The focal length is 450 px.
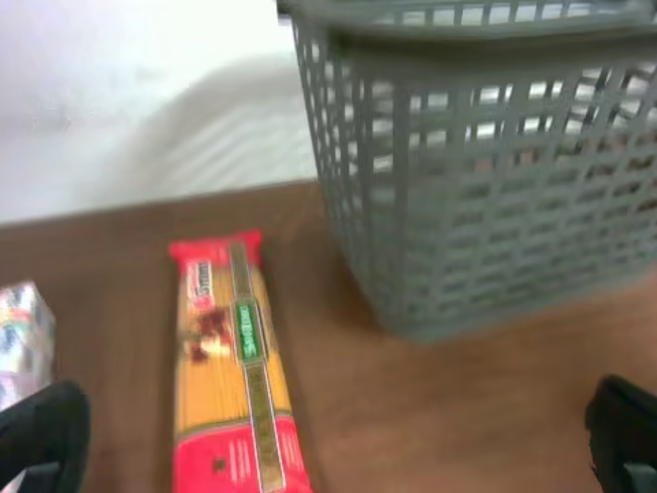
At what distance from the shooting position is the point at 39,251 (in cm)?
56.0

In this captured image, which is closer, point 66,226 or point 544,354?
point 544,354

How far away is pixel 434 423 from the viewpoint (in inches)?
13.34

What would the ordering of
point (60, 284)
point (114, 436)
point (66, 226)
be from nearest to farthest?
1. point (114, 436)
2. point (60, 284)
3. point (66, 226)

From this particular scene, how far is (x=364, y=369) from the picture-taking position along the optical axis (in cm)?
38.6

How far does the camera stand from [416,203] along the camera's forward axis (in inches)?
11.75

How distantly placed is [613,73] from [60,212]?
656mm

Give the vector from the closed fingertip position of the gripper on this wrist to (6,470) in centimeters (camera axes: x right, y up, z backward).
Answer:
(-5.1, 0.3, 3.1)

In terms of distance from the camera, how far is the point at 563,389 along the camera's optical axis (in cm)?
35.4

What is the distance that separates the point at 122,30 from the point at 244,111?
0.16 meters

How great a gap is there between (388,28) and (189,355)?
28.8 centimetres

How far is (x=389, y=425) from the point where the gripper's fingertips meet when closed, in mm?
270

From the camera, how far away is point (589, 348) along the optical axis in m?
0.39

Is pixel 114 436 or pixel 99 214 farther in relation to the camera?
pixel 99 214

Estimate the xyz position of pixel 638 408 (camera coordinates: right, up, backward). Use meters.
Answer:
(0.056, -0.029, -0.075)

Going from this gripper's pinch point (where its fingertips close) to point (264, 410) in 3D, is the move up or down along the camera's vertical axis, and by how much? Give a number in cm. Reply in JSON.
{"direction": "down", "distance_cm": 8.5}

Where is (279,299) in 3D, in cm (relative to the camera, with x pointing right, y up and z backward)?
(-4.9, -5.5, -46.7)

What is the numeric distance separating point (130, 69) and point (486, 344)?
511mm

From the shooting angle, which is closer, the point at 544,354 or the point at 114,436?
the point at 114,436

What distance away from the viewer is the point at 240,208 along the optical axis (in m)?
0.62

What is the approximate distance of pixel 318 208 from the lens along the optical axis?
614mm

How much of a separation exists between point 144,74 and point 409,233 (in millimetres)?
421

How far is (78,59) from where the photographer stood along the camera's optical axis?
533 millimetres

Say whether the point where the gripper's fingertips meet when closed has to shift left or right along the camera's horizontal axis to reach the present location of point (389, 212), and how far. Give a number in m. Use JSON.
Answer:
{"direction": "right", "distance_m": 0.037}

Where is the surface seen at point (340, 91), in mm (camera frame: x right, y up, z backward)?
(8, 101, -290)

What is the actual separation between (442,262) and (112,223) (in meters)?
0.46

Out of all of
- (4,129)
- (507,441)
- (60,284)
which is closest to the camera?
(507,441)
